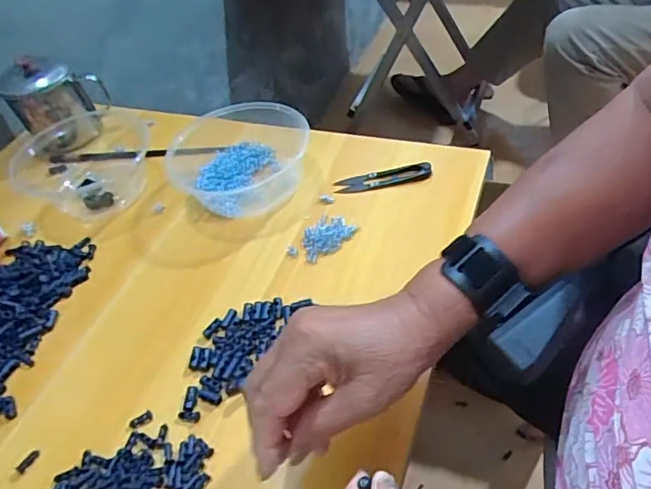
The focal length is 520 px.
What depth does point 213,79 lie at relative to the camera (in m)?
0.981

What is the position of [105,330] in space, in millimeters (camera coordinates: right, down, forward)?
(-193, 76, 499)

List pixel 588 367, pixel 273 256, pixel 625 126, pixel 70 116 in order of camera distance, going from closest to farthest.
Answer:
pixel 625 126 < pixel 588 367 < pixel 273 256 < pixel 70 116

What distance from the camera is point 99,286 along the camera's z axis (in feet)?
1.722

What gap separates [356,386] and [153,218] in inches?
13.15

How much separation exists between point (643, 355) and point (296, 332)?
191 mm

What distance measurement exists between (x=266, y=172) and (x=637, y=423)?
43.1cm

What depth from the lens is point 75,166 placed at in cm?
64.7

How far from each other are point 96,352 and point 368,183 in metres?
0.293

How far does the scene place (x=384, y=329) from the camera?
0.307 meters

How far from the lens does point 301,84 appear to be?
1.348m

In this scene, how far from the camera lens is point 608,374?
0.300 metres

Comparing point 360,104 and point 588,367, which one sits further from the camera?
point 360,104

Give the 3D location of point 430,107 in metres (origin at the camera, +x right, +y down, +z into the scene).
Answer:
(0.288, -0.373, 1.383)

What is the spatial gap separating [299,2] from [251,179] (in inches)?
29.69

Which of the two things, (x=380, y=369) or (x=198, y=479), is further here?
(x=198, y=479)

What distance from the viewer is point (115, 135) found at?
0.670 m

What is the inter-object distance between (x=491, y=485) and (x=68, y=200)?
2.271ft

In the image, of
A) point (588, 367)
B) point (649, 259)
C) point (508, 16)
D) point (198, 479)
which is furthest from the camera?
point (508, 16)

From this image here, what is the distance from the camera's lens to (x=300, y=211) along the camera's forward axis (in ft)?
1.747

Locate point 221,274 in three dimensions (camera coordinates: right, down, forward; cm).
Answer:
(-9.6, 2.8, 51.2)

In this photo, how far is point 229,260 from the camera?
515 mm

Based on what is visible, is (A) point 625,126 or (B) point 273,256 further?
(B) point 273,256
